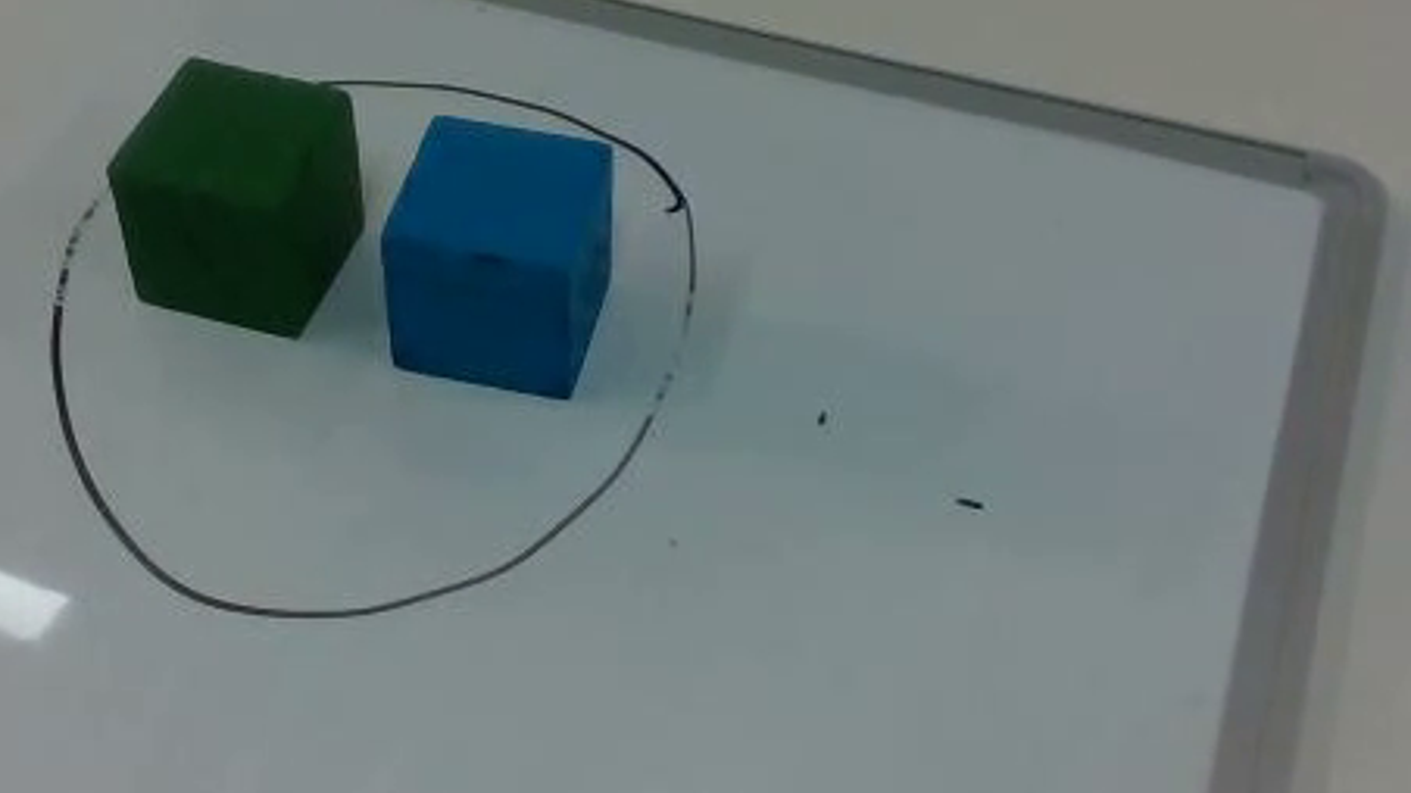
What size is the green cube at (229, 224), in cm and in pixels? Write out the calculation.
Actual size ≈ 6.7 cm
Opposite edges: (209, 317), (263, 74)
Apparent size = √((263 − 209)² + (317 − 74)²) = 249 px
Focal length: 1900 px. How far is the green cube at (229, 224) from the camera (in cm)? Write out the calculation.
Depth = focal length × actual size ÷ apparent size = 1900 × 6.7 ÷ 249 = 51.1 cm
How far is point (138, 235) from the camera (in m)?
0.496
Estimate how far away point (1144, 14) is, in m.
0.629
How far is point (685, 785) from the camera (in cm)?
42.4
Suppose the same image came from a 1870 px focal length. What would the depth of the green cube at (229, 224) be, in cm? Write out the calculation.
Depth = focal length × actual size ÷ apparent size = 1870 × 6.7 ÷ 249 = 50.3 cm
